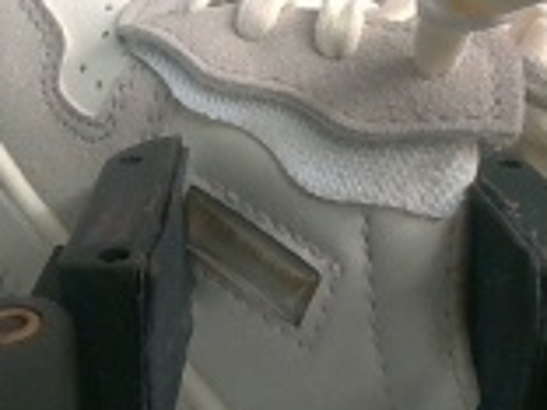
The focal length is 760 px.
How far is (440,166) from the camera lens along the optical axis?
3.86 inches

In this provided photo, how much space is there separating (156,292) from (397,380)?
3.4 centimetres

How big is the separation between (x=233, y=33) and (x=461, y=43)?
36 mm

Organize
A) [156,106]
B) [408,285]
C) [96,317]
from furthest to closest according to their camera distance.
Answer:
[156,106], [408,285], [96,317]

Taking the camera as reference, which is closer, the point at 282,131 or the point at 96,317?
the point at 96,317

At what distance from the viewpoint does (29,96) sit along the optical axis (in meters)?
0.127

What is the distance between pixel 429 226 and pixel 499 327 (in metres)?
0.016

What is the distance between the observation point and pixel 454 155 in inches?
3.88

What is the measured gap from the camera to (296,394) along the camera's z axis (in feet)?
0.328

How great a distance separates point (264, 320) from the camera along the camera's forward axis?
0.103 m

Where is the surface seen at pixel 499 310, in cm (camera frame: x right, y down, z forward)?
(2.5, 1.1, 8.5)

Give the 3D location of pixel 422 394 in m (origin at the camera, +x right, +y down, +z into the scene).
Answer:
(0.018, 0.023, 0.094)

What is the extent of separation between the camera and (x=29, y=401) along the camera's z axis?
6.1 centimetres

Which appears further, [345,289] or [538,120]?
[538,120]

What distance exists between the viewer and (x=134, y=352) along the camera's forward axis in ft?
0.246

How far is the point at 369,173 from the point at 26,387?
0.172 ft

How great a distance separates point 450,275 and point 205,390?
0.037 metres

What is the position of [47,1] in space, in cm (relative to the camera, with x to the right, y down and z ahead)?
(-4.1, -3.7, 13.6)

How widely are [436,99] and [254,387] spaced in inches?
1.78

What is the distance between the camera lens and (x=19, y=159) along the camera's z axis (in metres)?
0.122

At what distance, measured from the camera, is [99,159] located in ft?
0.395

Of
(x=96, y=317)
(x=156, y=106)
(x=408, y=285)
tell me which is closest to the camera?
(x=96, y=317)

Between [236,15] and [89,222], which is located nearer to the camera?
[89,222]
